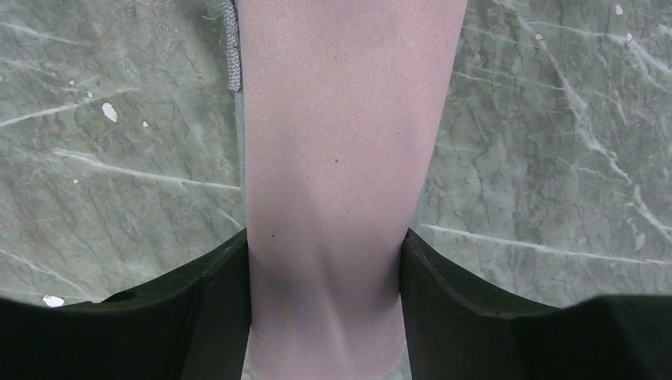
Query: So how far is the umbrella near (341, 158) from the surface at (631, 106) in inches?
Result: It comes to 6.1 in.
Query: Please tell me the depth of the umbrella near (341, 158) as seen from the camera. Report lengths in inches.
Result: Approximately 4.3 in.
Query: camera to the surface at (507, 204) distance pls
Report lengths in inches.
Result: About 7.0 in from the camera.
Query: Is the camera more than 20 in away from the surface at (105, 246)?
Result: no
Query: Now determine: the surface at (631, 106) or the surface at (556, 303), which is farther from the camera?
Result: The surface at (556, 303), by depth.
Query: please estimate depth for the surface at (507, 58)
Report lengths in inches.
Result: Around 6.1 in.
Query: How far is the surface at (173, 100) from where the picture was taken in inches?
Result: 6.0 in or so.
